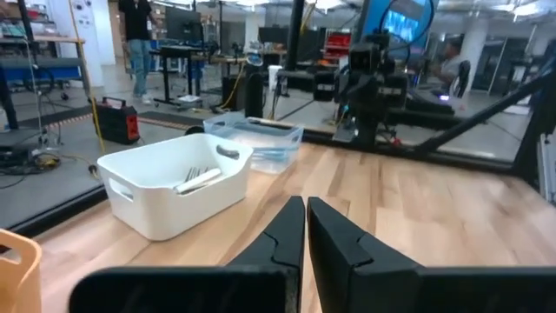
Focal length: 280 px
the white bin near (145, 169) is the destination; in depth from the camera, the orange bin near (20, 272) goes farther
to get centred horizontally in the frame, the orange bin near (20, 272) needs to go right.
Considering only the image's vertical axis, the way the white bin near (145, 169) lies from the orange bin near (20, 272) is up.
